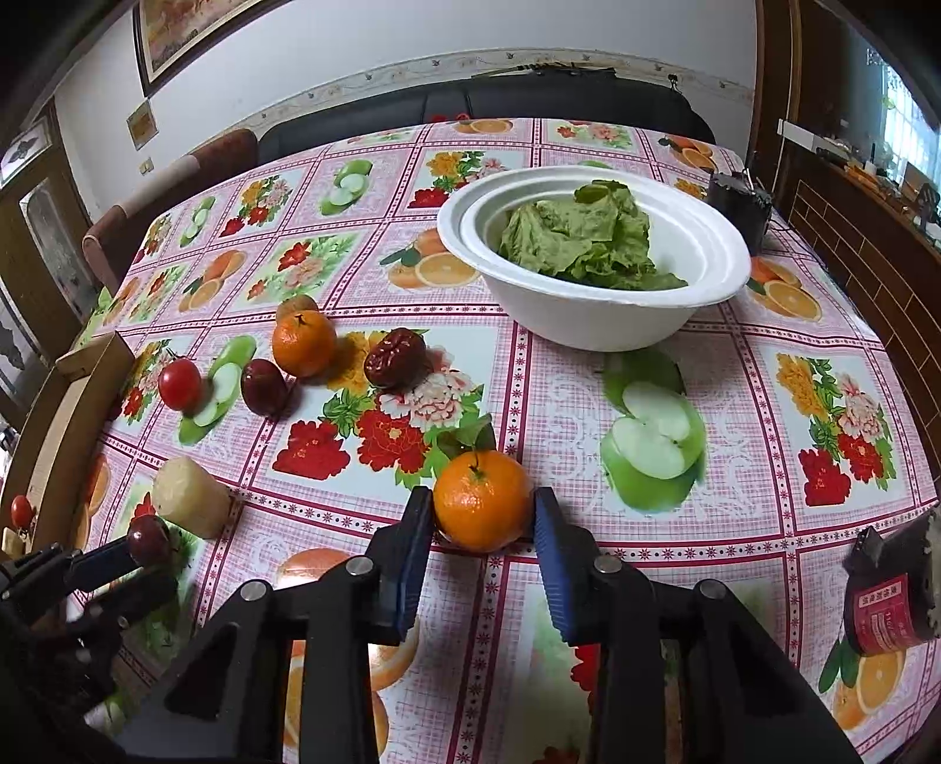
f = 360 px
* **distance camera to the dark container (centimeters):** 18.9
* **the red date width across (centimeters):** 3.1
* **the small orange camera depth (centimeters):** 10.6
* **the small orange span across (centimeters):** 3.1
